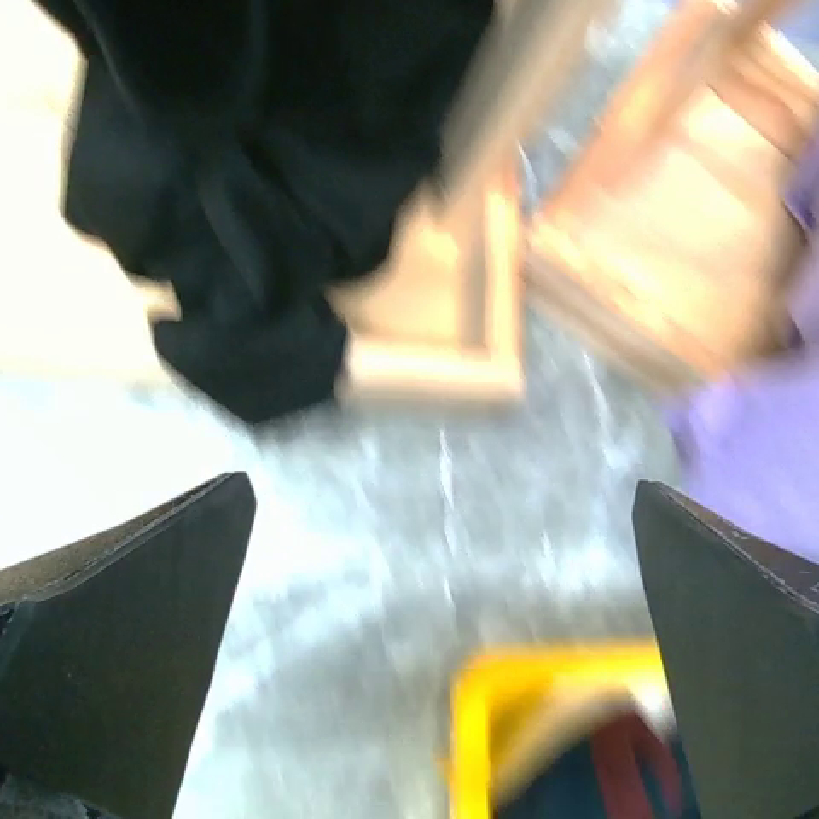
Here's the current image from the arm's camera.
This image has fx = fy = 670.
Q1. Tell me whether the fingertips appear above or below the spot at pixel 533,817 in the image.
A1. Above.

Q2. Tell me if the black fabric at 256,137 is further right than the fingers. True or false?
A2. False.

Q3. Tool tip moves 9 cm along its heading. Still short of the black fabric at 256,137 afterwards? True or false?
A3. True.

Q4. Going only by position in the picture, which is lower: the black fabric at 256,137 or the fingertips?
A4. The fingertips.

